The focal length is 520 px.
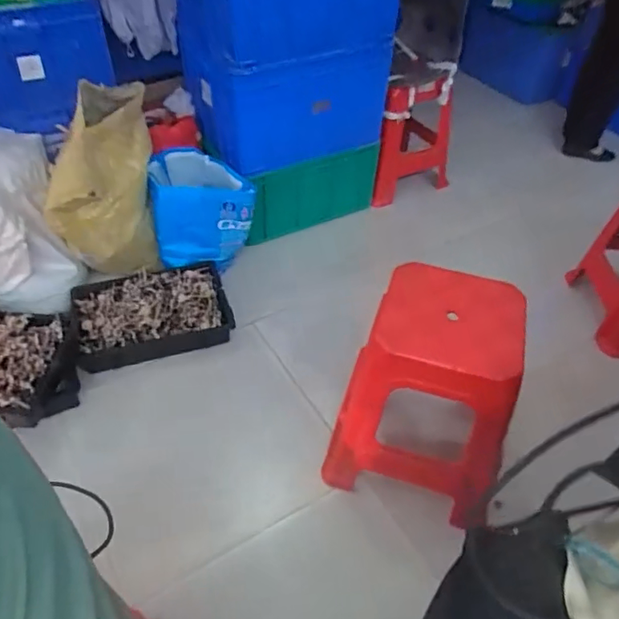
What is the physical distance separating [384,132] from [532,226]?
70.5cm

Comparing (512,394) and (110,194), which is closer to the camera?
(512,394)

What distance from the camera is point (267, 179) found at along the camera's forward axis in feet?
5.722

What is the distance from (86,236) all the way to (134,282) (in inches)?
8.30

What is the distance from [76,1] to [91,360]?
0.974 metres

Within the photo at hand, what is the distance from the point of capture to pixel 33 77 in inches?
58.22

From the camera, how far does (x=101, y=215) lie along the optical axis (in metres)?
1.457

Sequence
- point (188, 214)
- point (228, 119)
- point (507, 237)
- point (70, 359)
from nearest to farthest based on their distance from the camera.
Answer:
1. point (70, 359)
2. point (188, 214)
3. point (228, 119)
4. point (507, 237)

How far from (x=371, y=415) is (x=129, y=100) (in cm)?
105.5

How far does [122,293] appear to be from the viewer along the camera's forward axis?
152.8 cm

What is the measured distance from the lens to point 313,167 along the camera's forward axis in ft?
5.986

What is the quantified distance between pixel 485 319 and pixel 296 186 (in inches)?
37.67

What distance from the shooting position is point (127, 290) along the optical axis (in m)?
1.534

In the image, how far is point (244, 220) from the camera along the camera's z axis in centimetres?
163.8

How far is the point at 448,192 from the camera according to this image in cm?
225.6

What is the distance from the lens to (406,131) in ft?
6.777

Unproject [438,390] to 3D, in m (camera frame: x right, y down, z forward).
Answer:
(0.245, 0.153, 0.992)

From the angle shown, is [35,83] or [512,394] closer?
[512,394]

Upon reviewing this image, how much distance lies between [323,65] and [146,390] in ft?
3.534

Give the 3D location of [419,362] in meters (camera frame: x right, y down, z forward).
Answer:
(0.209, 0.101, 0.993)

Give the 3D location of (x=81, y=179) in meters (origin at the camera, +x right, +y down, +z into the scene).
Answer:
(-0.620, -0.354, 1.423)

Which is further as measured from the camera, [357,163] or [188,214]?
[357,163]

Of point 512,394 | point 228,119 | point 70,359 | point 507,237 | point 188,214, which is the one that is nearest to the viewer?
point 512,394
